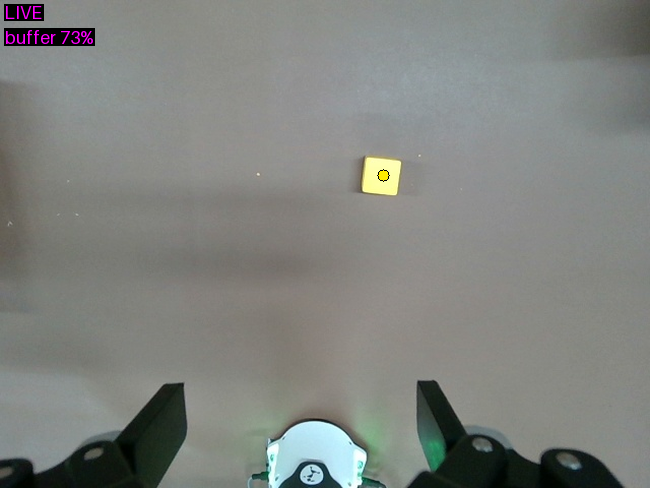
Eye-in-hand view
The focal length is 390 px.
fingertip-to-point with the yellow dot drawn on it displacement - Right: 0.09 m, up: 0.11 m, forward: 0.41 m
